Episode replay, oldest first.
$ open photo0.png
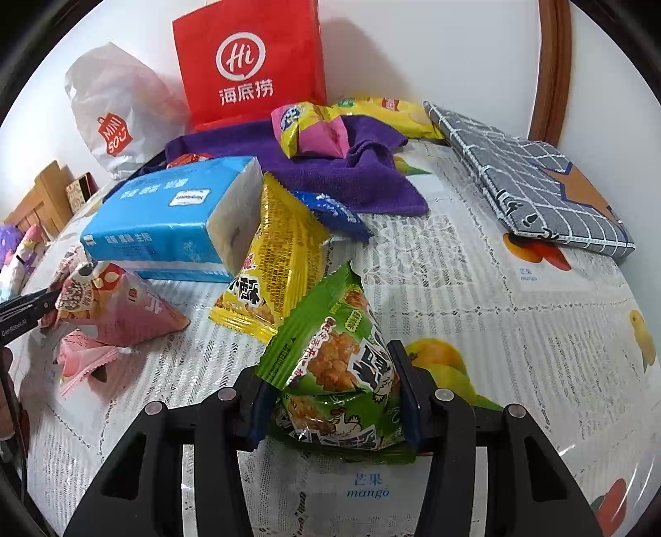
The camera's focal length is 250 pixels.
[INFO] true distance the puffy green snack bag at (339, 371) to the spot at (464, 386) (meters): 0.075
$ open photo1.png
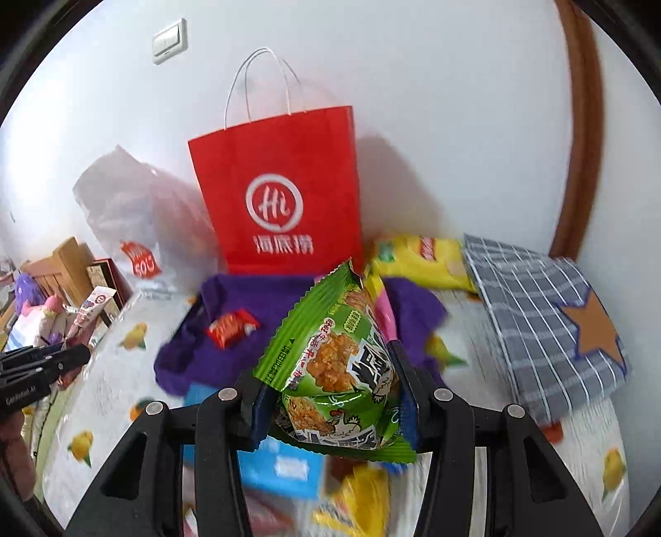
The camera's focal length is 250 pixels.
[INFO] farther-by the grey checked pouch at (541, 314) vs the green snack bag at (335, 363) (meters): 0.213
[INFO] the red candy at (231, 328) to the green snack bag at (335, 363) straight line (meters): 0.294
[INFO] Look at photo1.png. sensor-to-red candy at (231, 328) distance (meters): 0.334
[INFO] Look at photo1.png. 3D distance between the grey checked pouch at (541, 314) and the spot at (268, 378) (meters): 0.403
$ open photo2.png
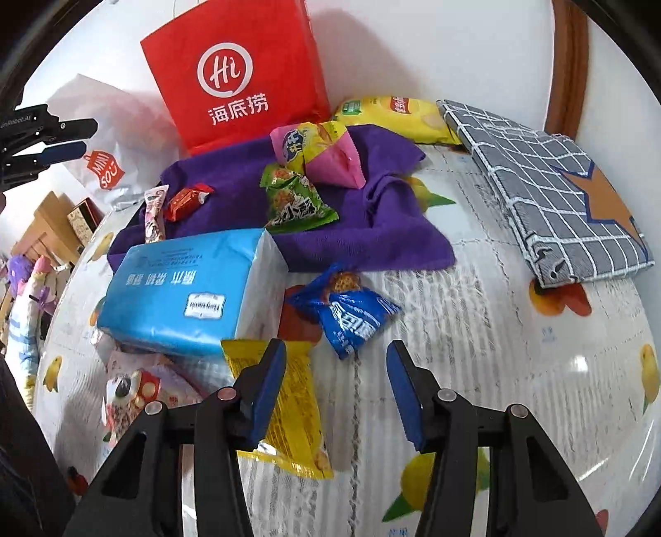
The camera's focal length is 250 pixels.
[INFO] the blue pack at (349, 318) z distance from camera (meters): 0.164
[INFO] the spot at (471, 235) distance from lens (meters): 0.203
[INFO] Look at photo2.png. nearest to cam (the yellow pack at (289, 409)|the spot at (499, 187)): yellow pack at (289, 409)
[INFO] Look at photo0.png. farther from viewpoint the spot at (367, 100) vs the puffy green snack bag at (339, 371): spot at (367, 100)
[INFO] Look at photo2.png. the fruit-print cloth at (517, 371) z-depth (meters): 0.134
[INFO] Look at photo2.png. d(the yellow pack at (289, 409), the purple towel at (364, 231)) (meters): 0.123
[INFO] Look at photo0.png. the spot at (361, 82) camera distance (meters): 0.366
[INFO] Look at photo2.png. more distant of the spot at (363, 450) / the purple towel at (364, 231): purple towel at (364, 231)
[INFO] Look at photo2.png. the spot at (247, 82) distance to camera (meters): 0.238
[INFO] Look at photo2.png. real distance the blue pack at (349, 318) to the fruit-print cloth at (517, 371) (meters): 0.125
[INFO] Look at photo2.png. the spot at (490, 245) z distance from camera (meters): 0.194
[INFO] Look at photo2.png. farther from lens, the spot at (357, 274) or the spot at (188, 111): spot at (188, 111)
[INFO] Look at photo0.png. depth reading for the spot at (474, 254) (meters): 0.169
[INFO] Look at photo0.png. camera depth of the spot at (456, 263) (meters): 0.165
